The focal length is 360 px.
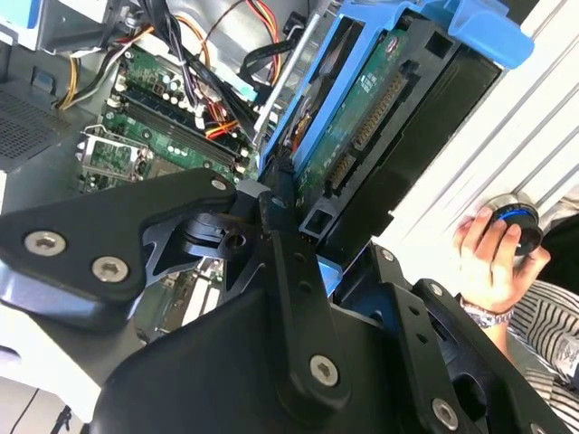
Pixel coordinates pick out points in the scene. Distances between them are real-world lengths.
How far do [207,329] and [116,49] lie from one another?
0.374m

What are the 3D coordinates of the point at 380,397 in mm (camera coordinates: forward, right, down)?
(71, 18, 36)

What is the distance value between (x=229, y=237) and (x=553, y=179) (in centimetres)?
48.2

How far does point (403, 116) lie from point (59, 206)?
89 mm

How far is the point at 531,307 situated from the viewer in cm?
70.0

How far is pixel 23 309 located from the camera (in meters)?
0.060

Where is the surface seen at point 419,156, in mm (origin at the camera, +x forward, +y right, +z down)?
(106, 39, -17)

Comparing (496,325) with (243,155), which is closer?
(243,155)

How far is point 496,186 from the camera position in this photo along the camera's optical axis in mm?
448

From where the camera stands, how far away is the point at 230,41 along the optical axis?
1.211 ft

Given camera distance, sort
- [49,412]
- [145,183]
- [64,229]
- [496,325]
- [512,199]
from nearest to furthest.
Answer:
[64,229], [145,183], [512,199], [496,325], [49,412]

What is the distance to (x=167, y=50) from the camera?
36.4cm

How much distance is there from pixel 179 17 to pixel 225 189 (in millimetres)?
308

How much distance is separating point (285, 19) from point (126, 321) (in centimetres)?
36.1

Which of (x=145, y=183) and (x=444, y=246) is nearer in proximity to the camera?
(x=145, y=183)

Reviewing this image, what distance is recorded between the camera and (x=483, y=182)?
44.5 centimetres

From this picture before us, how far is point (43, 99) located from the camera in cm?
38.3

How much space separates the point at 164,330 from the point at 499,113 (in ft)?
1.503

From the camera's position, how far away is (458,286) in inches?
20.23

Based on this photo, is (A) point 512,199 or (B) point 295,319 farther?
(A) point 512,199

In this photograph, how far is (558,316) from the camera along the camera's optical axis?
65.5 centimetres

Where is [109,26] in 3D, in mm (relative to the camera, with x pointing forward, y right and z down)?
(285, -143, -152)

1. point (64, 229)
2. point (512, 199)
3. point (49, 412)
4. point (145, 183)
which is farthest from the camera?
point (49, 412)
